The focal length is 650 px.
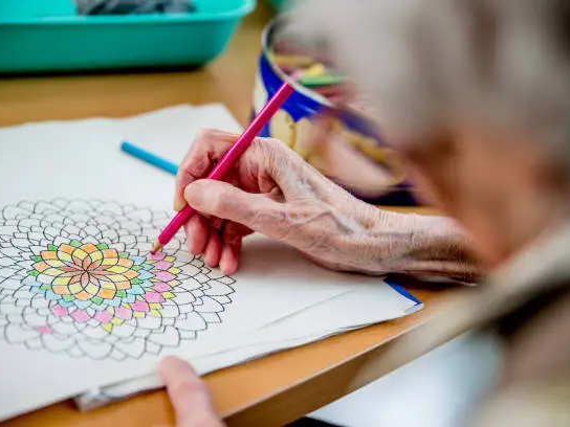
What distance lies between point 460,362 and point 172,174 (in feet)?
1.28

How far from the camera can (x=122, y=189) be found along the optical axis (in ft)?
2.26

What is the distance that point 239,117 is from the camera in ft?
2.85

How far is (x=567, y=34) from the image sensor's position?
0.28m

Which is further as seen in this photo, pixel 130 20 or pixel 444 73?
pixel 130 20

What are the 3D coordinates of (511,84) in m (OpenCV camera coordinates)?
(0.10, -0.06, 0.29)

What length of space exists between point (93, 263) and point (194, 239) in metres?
0.09

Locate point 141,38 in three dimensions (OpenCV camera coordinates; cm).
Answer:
(-19, -23, 87)

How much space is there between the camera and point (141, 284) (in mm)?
565

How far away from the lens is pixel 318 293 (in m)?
0.59

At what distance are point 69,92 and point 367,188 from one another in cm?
42

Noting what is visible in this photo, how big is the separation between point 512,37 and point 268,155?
36cm

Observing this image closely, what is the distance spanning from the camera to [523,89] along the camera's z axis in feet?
0.96

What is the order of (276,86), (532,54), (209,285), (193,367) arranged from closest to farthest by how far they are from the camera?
(532,54), (193,367), (209,285), (276,86)

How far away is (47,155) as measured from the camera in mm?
720

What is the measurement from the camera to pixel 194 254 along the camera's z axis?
618 mm

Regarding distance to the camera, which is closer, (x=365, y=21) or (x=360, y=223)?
(x=365, y=21)

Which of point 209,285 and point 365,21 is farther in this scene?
point 209,285

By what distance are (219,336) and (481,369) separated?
0.76 feet

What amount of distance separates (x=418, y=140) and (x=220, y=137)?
0.33 m

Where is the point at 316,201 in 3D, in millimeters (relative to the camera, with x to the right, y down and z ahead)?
(30, -11, 610)

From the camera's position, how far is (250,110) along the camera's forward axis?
2.86 ft

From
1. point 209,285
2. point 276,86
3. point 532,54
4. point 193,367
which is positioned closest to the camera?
point 532,54
